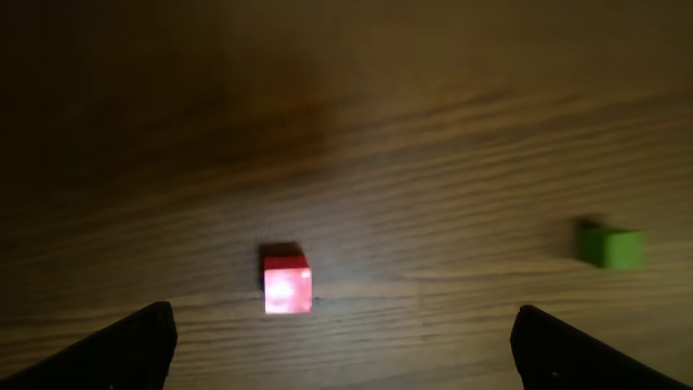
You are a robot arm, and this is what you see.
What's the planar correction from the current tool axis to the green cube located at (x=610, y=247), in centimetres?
18.1 centimetres to the right / 6.7 centimetres down
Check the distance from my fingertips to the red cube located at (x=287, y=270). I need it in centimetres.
10.5 centimetres
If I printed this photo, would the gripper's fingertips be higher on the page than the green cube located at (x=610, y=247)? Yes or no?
no
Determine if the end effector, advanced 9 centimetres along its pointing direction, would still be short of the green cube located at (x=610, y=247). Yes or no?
yes
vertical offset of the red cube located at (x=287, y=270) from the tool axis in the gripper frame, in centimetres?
5.1 centimetres down
